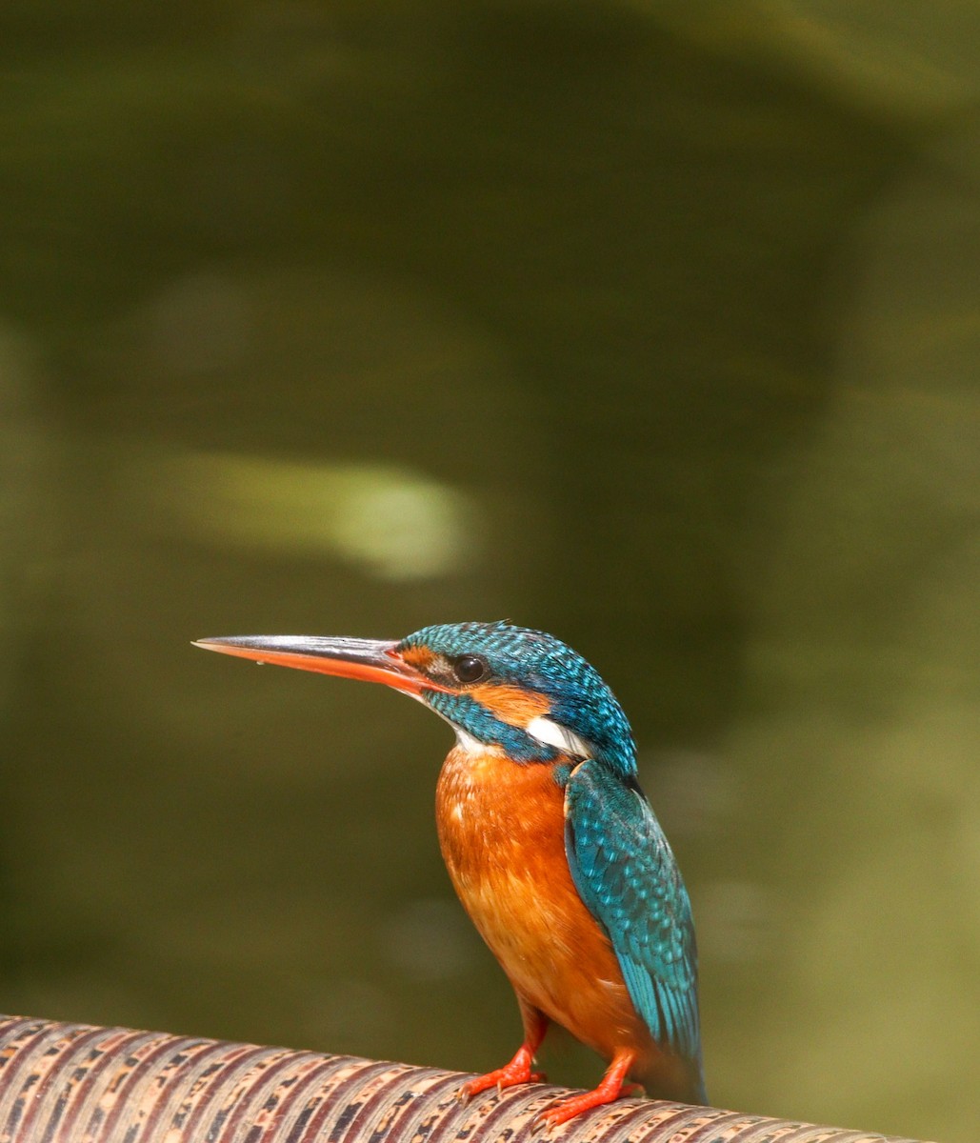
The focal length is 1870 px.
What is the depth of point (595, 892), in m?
0.367
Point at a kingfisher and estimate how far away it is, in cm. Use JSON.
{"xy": [545, 845], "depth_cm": 36.7}
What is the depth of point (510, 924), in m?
0.368
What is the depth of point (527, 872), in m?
0.368
